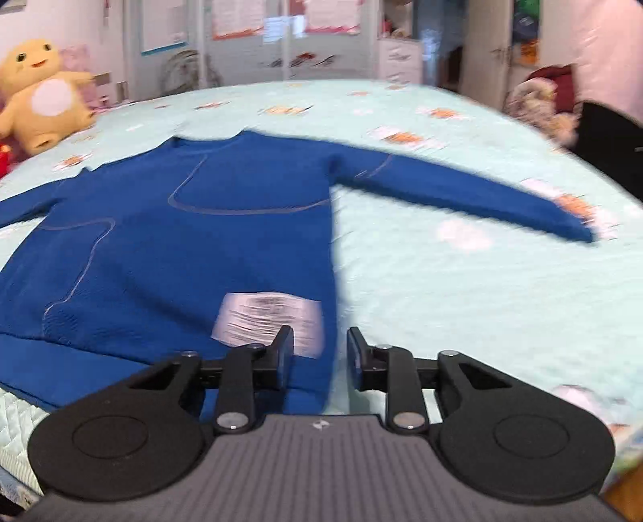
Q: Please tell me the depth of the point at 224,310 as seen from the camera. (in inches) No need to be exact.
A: 7 in from the camera.
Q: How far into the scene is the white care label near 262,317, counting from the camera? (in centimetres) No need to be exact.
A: 18 cm, roughly.
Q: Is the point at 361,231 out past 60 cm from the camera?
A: No.
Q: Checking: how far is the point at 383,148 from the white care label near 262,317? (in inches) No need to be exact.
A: Best guess: 15 in.
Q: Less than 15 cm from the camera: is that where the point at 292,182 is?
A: No.
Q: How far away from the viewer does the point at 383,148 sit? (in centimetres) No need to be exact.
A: 47 cm from the camera.
